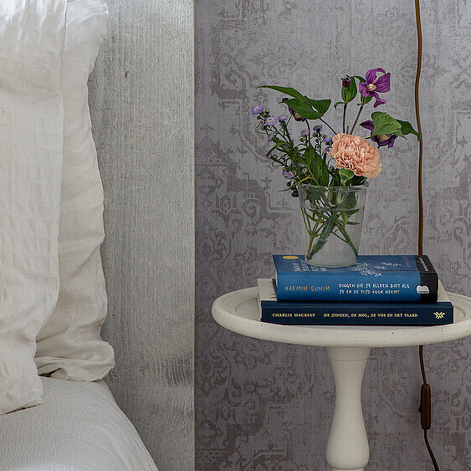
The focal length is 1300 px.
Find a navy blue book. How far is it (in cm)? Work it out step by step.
Location: (350, 311)
Edge pixels: (259, 305), (452, 314)
Apparent size = sqrt((452 - 259)^2 + (314 - 305)^2) = 193 px
Actual size: about 21.7 cm
Distance from the camera = focal length * actual size / apparent size = 1300 * 21.7 / 193 = 146.2 cm
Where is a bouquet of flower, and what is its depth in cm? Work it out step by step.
Location: (331, 156)
Edge pixels: (322, 265), (343, 79)
Apparent size = sqrt((343 - 322)^2 + (265 - 79)^2) = 187 px
Actual size: about 21.7 cm
Distance from the camera = focal length * actual size / apparent size = 1300 * 21.7 / 187 = 150.9 cm
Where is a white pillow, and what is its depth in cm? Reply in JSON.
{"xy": [78, 217], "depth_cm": 144.8}
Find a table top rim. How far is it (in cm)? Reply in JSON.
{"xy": [347, 333], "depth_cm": 143.7}
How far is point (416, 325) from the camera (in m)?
1.45
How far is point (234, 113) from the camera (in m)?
1.75
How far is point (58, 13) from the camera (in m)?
1.44
